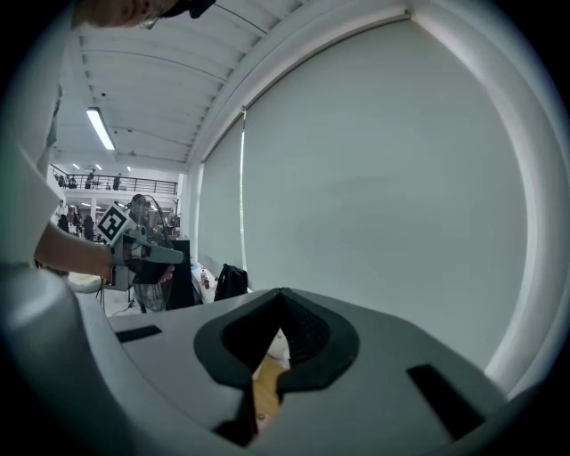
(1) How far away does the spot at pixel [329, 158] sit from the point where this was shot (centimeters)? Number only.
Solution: 62.8
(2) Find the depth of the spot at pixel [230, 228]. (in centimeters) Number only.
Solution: 142.6
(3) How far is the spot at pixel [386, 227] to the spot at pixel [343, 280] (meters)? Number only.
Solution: 0.304
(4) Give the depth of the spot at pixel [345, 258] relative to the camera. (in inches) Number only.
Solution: 22.6
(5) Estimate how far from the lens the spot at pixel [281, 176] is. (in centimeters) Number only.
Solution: 87.0
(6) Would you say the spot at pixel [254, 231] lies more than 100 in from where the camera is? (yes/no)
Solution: No
